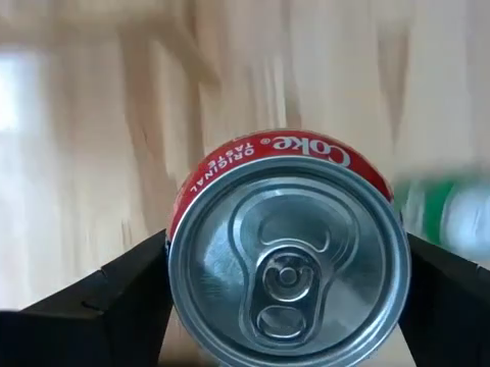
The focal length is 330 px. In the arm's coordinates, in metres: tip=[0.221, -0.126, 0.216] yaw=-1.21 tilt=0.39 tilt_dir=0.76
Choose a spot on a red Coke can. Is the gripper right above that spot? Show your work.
Red Coke can: pixel (289, 259)
Going straight down, the gripper lands at: (279, 244)
Gap right in the picture ≈ 0.005 m
Gap up in the picture ≈ 0.004 m
Picture right, in the arm's axes = (cos(yaw), sin(yaw)) = (cos(-1.21), sin(-1.21)) = (0.353, -0.936)
Picture up, in the arm's axes = (-sin(yaw), cos(yaw)) = (0.936, 0.353)
Move = gap right × picture right + gap up × picture up = 0.005 × (0.353, -0.936) + 0.004 × (0.936, 0.353) = (0.006, -0.003) m
New position = tip + move = (0.221, -0.126) + (0.006, -0.003) = (0.227, -0.129) m
Distance to move = √(0.006² + (-0.003)²) = 0.007 m
Lined up (within 0.02 m)? 0.007 < 0.02, so yes
